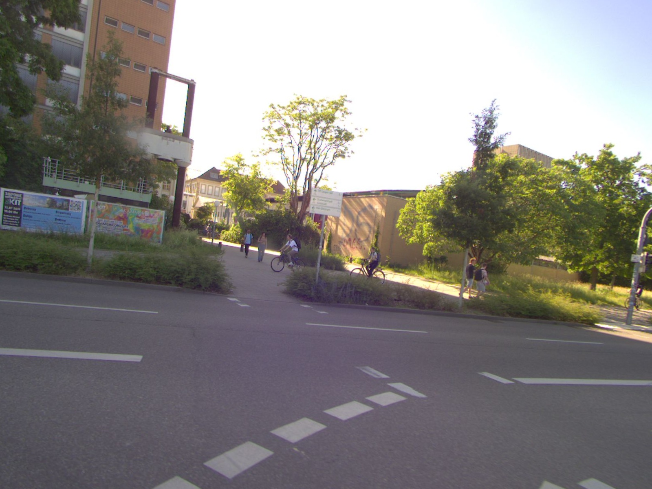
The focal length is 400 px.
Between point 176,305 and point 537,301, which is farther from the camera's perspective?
point 537,301

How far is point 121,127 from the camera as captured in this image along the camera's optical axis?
10.3 m

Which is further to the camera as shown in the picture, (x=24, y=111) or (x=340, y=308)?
(x=24, y=111)

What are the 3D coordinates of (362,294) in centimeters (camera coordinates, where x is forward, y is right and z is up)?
(1276, 115, -151)

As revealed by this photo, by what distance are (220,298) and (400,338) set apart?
4.96 metres

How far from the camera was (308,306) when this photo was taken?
11591 millimetres

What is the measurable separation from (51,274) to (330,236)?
29.8m

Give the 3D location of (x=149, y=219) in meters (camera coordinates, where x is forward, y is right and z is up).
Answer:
(20.05, -8.92, 1.21)

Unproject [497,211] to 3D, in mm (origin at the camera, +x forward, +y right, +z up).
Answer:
(14134, 5924, 1089)

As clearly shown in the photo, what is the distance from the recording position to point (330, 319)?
9743 millimetres

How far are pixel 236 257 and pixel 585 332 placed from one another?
17.4 meters

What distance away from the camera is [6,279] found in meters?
9.14

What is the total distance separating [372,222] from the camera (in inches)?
1341

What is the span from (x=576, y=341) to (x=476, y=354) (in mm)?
5675

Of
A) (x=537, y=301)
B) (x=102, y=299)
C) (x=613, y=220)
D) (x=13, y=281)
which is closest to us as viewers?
(x=102, y=299)

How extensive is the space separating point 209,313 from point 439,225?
31.0 feet

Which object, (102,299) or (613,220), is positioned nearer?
(102,299)

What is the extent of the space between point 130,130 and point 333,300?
7226 millimetres

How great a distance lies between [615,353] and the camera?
33.6 ft

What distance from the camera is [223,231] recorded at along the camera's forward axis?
5132 cm

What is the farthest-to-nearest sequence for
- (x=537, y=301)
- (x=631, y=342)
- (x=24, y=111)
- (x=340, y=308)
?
(x=24, y=111)
(x=537, y=301)
(x=631, y=342)
(x=340, y=308)

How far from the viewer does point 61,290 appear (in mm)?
8629

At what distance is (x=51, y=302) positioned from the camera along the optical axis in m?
7.28
